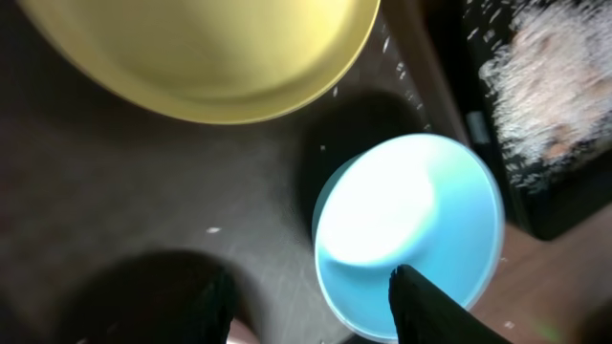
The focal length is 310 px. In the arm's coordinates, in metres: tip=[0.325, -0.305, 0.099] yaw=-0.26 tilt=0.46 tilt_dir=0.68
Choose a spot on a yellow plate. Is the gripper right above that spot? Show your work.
Yellow plate: pixel (215, 61)
Going straight down, the gripper lands at: (260, 212)
Offset right in the picture ≈ -0.025 m
Offset up in the picture ≈ 0.090 m
Picture right, in the arm's axes = (cos(yaw), sin(yaw)) = (cos(-0.26), sin(-0.26)) = (0.966, -0.257)
Picture up, in the arm's axes = (-sin(yaw), cos(yaw)) = (0.257, 0.966)
Move = offset right × picture right + offset up × picture up = -0.025 × (0.966, -0.257) + 0.090 × (0.257, 0.966) = (-0.001, 0.093) m
Target = tip + move = (0.325, -0.305) + (-0.001, 0.093) = (0.324, -0.212) m
Distance to move = √((-0.001)² + 0.093²) = 0.093 m
Lined up (within 0.02 m)? 0.093 ≥ 0.02, so no
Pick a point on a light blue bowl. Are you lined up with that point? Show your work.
Light blue bowl: pixel (451, 248)
Going straight down, the gripper lands at: (260, 212)
Offset right in the picture ≈ 0.128 m
Offset up in the picture ≈ -0.028 m
Picture right, in the arm's axes = (cos(yaw), sin(yaw)) = (cos(-0.26), sin(-0.26)) = (0.966, -0.257)
Picture up, in the arm's axes = (-sin(yaw), cos(yaw)) = (0.257, 0.966)
Move = offset right × picture right + offset up × picture up = 0.128 × (0.966, -0.257) + (-0.028) × (0.257, 0.966) = (0.116, -0.060) m
Target = tip + move = (0.325, -0.305) + (0.116, -0.060) = (0.441, -0.365) m
Distance to move = √(0.116² + (-0.060)²) = 0.131 m
Lined up (within 0.02 m)? 0.131 ≥ 0.02, so no
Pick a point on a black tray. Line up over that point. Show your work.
Black tray: pixel (549, 210)
Going straight down, the gripper lands at: (260, 212)
Offset right in the picture ≈ 0.224 m
Offset up in the picture ≈ -0.008 m
Picture right, in the arm's axes = (cos(yaw), sin(yaw)) = (cos(-0.26), sin(-0.26)) = (0.966, -0.257)
Picture up, in the arm's axes = (-sin(yaw), cos(yaw)) = (0.257, 0.966)
Move = offset right × picture right + offset up × picture up = 0.224 × (0.966, -0.257) + (-0.008) × (0.257, 0.966) = (0.214, -0.065) m
Target = tip + move = (0.325, -0.305) + (0.214, -0.065) = (0.539, -0.370) m
Distance to move = √(0.214² + (-0.065)²) = 0.224 m
Lined up to begin with (within 0.02 m)? 0.224 ≥ 0.02, so no
